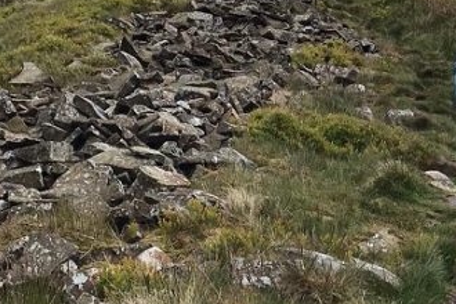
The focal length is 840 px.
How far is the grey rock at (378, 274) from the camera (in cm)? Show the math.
Edge pixels: (351, 260), (399, 284)
Real span ≈ 42.5 cm
Span in pixels = √((399 - 351)² + (284 - 260)²) = 54 px
Depth = focal length · real span / span in pixels = 840 · 42.5 / 54 = 661.1 cm
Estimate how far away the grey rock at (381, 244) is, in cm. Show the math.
Edge pixels: (358, 244), (399, 244)
Real span ≈ 37.1 cm
Span in pixels = 399 - 358 = 41 px
Depth = focal length · real span / span in pixels = 840 · 37.1 / 41 = 760.1 cm
